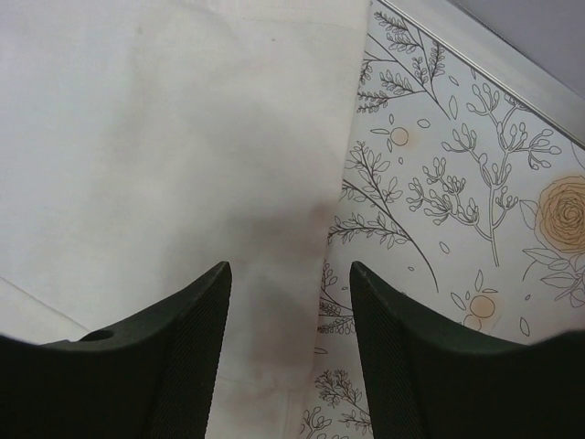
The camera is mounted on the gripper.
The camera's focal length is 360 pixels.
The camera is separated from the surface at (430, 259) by 7 inches.
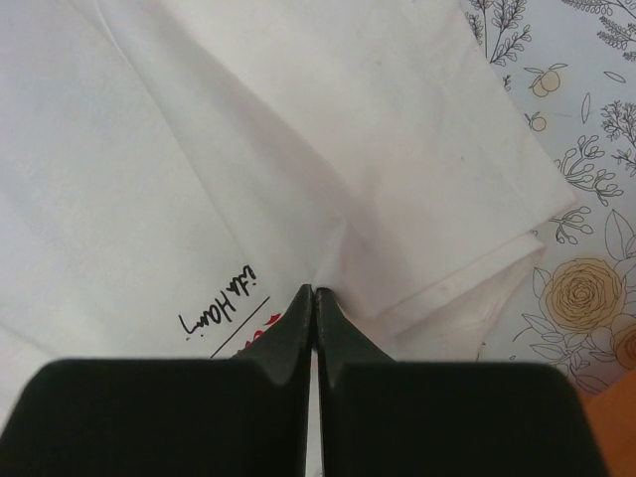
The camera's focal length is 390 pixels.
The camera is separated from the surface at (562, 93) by 7 inches.
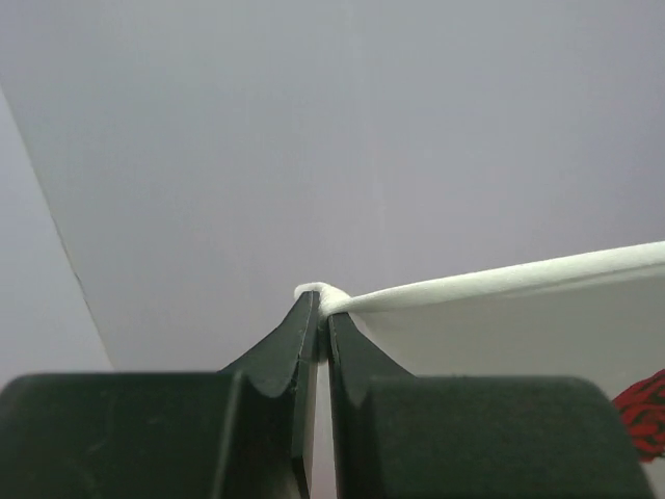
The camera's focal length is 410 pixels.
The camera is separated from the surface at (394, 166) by 20 inches.
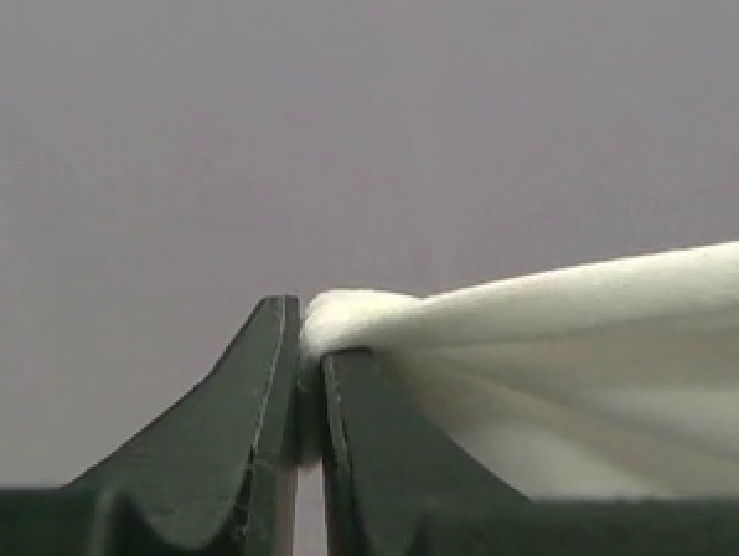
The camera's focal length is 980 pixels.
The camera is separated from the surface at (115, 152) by 16 inches.
